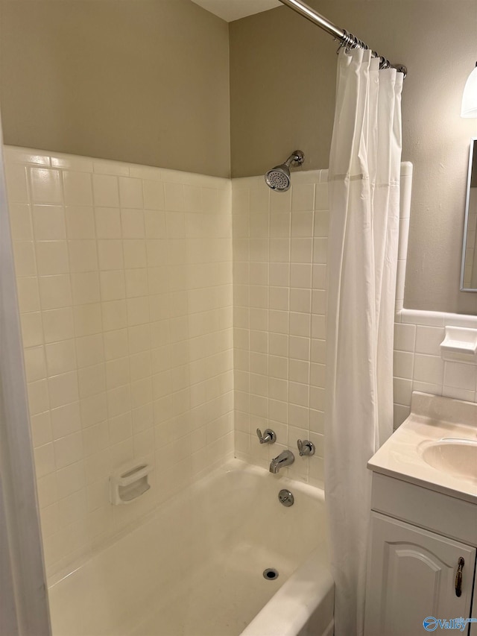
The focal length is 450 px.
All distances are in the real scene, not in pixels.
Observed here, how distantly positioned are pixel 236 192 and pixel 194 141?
318mm

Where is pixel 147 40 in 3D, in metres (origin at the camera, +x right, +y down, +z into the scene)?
(-0.34, -1.03, 1.67)

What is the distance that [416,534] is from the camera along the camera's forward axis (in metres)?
1.33

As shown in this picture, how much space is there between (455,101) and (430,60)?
6.8 inches

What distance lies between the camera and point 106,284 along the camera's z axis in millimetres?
1601

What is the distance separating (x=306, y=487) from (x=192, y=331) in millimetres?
883

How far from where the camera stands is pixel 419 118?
159cm

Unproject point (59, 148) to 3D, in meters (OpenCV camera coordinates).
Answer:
(-0.57, -0.54, 1.43)

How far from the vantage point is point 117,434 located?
5.57ft

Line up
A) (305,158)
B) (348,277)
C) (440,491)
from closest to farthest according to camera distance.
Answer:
(440,491) < (348,277) < (305,158)

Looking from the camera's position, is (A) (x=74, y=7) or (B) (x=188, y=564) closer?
(A) (x=74, y=7)

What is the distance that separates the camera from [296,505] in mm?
2053

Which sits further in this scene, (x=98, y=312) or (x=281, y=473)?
(x=281, y=473)

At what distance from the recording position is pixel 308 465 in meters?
2.08

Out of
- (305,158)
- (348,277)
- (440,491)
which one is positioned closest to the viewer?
(440,491)

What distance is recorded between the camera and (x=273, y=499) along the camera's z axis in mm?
2125

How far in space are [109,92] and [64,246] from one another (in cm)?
57

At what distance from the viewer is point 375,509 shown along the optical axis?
1.40 meters

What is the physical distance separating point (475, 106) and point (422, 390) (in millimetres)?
978

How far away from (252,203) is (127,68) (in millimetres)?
747

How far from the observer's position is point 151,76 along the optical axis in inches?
66.9

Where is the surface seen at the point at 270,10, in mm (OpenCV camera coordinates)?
(136, -1290, 1891)

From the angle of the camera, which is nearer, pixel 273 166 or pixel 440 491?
pixel 440 491
